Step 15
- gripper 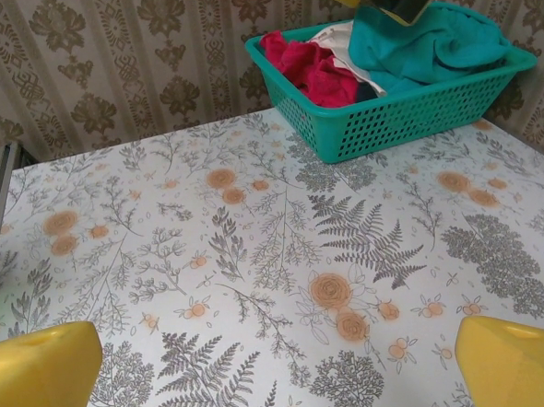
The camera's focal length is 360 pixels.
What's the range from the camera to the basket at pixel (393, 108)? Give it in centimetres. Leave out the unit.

43.4

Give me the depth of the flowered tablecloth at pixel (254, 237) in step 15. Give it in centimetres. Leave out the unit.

40.9

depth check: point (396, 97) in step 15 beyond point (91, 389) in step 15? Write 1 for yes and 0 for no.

1

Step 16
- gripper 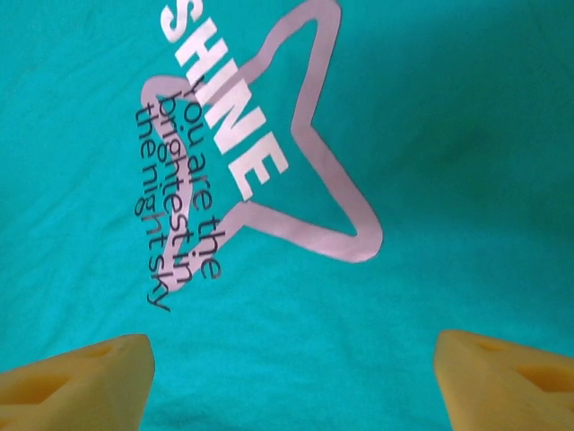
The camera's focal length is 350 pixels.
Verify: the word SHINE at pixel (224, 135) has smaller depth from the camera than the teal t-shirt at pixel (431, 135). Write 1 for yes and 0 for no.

0

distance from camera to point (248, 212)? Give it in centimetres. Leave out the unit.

18.6

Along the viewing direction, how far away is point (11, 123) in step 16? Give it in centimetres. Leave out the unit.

30.7

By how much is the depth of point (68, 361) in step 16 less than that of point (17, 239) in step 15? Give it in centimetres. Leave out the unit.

34.3

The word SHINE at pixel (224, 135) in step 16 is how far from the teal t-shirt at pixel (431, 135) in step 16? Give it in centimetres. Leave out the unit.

10.8

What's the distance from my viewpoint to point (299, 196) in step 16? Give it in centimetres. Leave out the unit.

17.2

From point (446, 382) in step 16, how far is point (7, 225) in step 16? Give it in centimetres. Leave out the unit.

35.7

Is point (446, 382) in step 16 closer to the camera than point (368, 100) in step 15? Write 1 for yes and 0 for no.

1

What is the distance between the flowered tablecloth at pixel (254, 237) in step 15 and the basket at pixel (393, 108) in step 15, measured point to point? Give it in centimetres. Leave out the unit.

22.9

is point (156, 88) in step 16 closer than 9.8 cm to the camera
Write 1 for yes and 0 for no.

0

